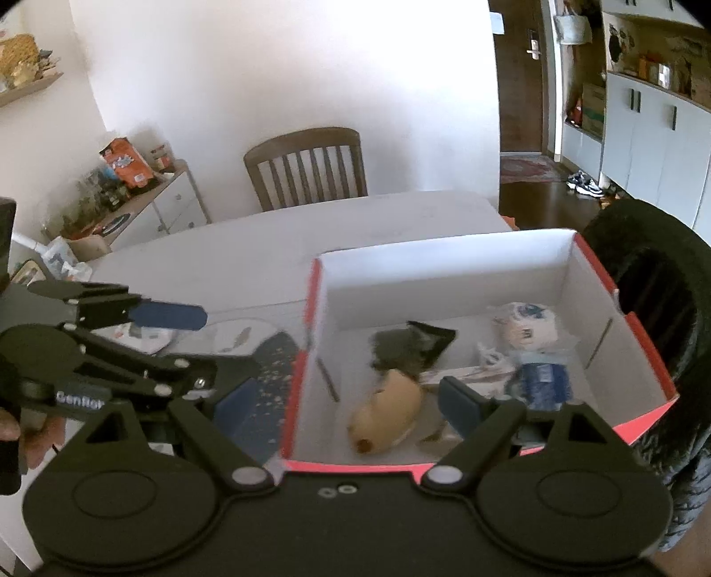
The camera is separated from the wooden chair at pixel 305,167 by one hundred twenty-two centimetres.
Between the yellow plush toy at pixel 391,412 and the dark packet at pixel 414,345, the one that lies farther from the camera is the dark packet.
Of the blue pack at pixel 543,384 and the point at 142,132, the camera is closer to the blue pack at pixel 543,384.
Of the point at 391,65 and the point at 123,515, the one sitting further away is the point at 391,65.
